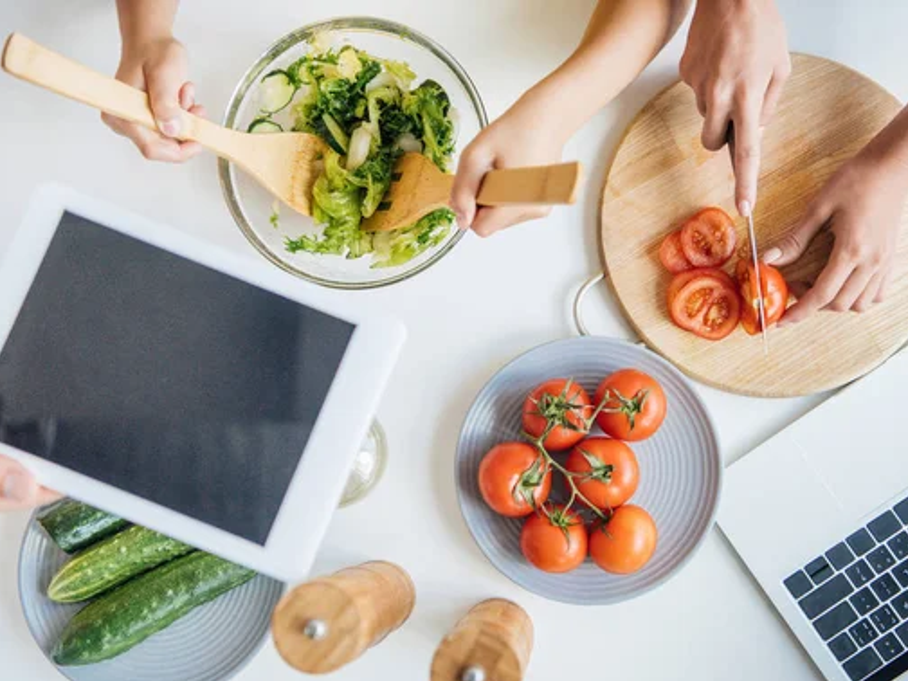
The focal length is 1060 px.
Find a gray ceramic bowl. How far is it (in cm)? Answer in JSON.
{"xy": [658, 456], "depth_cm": 84.7}
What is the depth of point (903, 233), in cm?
85.6
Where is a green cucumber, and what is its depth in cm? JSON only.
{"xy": [145, 608], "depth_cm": 79.3}
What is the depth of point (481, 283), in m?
0.866
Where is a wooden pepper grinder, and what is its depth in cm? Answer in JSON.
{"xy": [341, 615], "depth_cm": 68.0}
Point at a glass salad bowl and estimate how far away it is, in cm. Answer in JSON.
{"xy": [296, 224], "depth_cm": 81.8}
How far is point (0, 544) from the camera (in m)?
0.865
